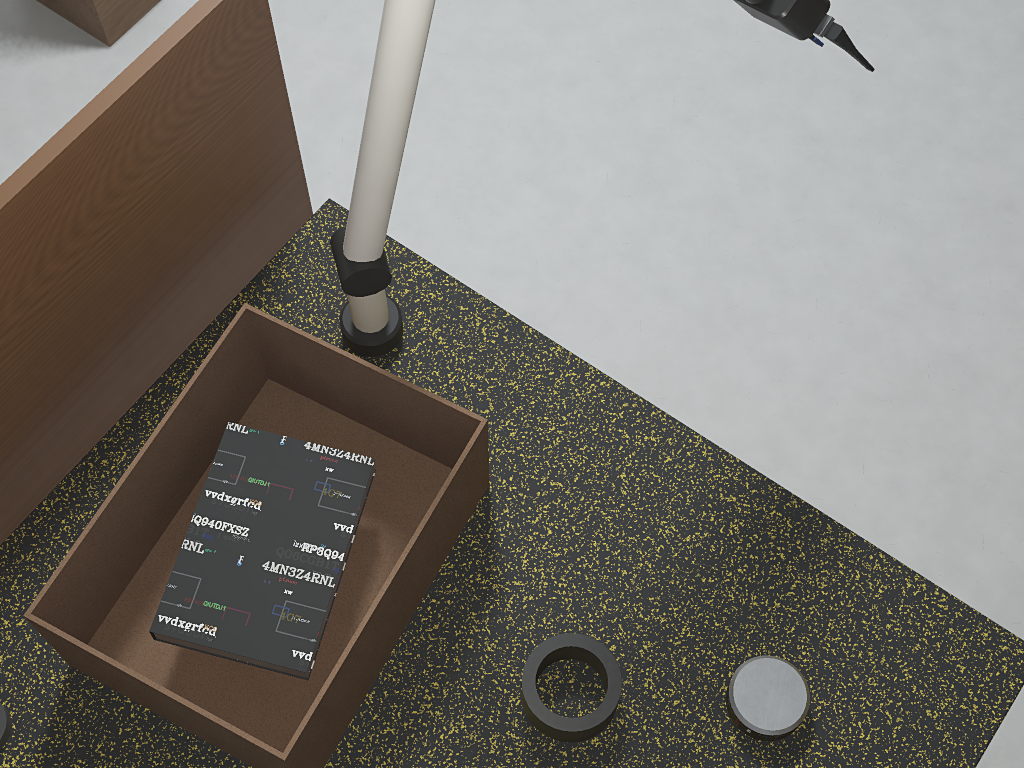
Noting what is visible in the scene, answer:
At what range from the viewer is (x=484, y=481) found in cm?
165.5

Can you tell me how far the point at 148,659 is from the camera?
5.209 ft

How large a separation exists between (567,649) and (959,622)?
0.436 metres

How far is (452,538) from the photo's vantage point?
1.630 meters

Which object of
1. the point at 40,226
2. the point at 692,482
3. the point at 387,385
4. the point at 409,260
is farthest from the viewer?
the point at 409,260

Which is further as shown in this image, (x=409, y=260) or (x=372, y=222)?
(x=409, y=260)

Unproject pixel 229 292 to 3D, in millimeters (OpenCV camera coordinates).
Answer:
(-363, -117, 1887)

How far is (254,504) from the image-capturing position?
156.2cm

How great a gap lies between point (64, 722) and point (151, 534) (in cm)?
21.7

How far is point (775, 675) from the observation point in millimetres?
1549

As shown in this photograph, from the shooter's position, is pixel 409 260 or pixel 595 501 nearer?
pixel 595 501

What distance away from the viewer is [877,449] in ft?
7.916

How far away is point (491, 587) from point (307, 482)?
23.6 centimetres

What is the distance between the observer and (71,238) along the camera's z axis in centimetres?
152.9

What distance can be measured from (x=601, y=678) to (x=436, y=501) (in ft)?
0.910

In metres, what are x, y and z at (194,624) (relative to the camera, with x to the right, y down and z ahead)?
(-0.324, 0.245, 1.500)

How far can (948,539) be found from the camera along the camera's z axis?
7.683 ft
